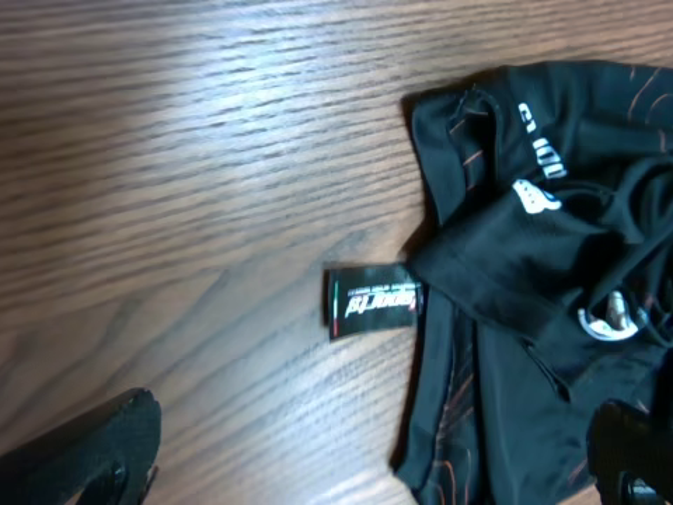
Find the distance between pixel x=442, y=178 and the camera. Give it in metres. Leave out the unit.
0.181
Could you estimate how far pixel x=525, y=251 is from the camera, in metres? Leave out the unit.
0.202
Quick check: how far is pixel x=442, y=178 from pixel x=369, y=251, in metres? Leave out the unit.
0.042
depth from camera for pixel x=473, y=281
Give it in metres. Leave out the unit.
0.193
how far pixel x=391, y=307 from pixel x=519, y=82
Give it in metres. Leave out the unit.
0.105
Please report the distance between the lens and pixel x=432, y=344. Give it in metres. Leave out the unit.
0.203
